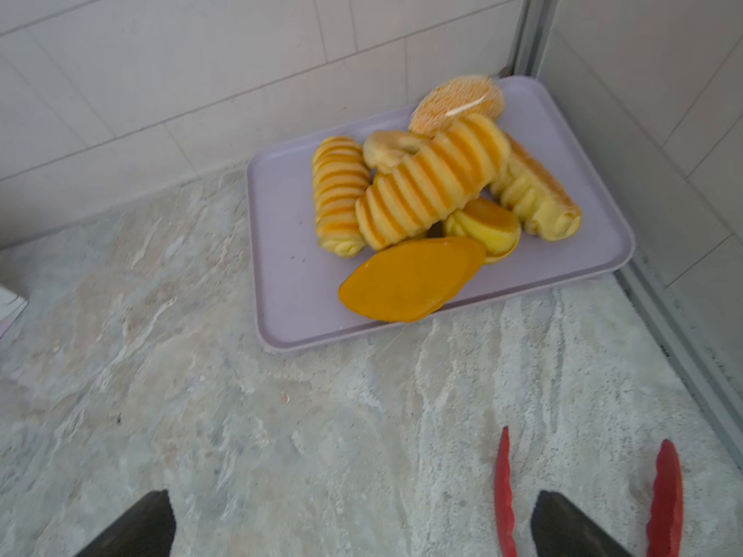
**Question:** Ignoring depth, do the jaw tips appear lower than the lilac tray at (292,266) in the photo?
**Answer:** Yes.

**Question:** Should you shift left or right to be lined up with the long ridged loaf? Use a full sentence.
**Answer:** To grasp the long ridged loaf, the jaws have to slide right.

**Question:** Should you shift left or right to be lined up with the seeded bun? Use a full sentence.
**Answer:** To grasp the seeded bun, the jaws have to slide right.

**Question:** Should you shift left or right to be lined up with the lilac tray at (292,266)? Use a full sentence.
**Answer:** To grasp the lilac tray, the jaws have to slide left.

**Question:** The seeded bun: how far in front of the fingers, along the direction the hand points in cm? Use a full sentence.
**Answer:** Moving straight along its axis, the tool tip reaches the level of the seeded bun after 40 centimeters.

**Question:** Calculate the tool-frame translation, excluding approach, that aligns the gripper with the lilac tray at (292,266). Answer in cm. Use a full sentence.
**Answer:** In the gripper's frame, pointing the fingers straight at the lilac tray at (292,266) calls for a shift of 6 centimeters left and 7 centimeters down.

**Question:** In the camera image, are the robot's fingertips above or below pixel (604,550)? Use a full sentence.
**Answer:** In the camera image, the robot's fingertips are above pixel (604,550).

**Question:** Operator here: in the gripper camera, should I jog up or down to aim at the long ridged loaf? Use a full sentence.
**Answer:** In my own camera frame, to point at the long ridged loaf I have to go up.

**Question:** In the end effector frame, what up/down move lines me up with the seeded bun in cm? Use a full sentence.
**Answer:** On the wrist cam picture, the seeded bun is away from where the fingers aim, vertically, by 9 centimeters up.

